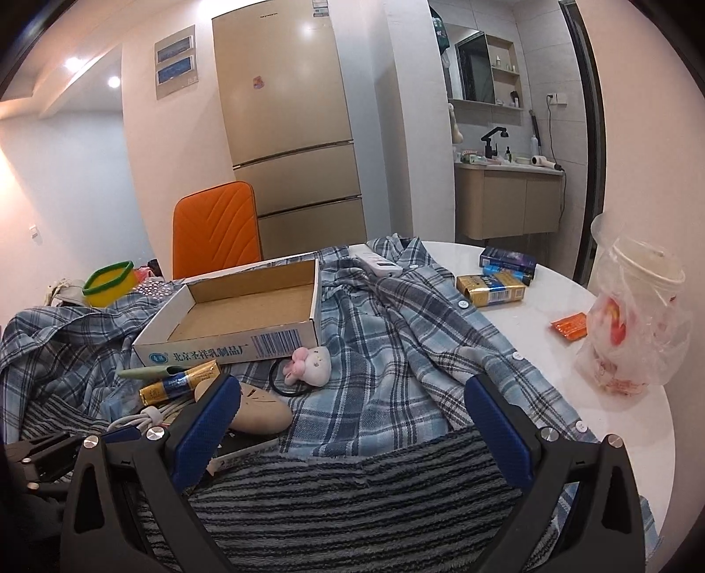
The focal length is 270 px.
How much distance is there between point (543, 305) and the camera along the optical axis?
29.9cm

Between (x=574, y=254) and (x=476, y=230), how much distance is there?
861 mm

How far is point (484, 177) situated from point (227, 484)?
1.468 metres

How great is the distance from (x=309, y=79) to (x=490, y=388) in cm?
120.5

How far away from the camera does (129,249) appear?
244.9 cm

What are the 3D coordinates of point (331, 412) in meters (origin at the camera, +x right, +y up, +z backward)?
(-0.018, -0.099, -0.217)

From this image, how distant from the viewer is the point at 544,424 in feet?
0.517

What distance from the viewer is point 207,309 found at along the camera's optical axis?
401 mm

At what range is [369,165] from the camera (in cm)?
153.9

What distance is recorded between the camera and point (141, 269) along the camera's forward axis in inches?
90.36

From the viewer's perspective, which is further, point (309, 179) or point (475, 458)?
point (309, 179)

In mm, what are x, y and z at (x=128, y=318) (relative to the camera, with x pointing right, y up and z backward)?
(-388, -36, -349)

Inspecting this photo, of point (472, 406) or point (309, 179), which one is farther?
point (309, 179)

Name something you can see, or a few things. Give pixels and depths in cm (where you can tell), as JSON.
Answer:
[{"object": "bagged cup", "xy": [634, 317]}, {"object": "orange chair", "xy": [216, 229], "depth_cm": 69.8}, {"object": "pink plush hair tie", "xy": [308, 363]}, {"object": "yellow tub", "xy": [108, 282]}, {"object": "grey striped towel", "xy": [352, 498], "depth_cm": 11.4}, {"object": "blue plaid shirt", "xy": [387, 352], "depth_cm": 26.3}]

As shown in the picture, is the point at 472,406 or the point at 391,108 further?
the point at 391,108

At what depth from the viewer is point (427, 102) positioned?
983mm

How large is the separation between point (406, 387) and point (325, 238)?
1031 millimetres

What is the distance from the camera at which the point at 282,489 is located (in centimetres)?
12.2
